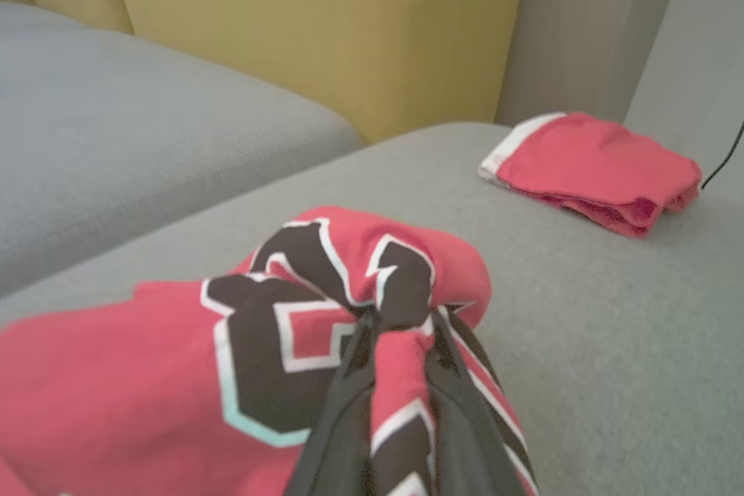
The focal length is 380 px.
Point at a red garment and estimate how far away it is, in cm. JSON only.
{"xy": [569, 159], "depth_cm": 34.3}
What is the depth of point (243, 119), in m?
0.538
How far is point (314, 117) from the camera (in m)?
0.597
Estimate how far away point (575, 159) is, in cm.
34.1
